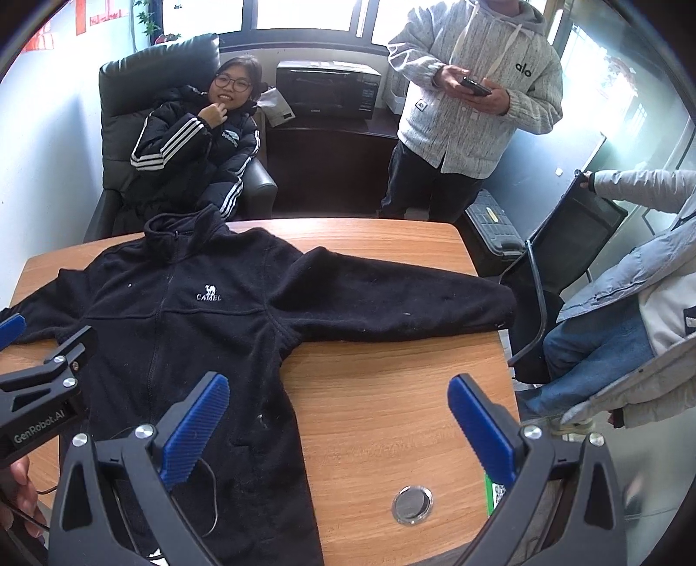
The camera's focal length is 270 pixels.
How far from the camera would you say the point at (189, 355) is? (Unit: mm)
383 mm or so.

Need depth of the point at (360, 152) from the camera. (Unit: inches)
Looks like 48.7 in.

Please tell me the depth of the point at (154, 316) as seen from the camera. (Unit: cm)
I'd estimate 40.3 cm.

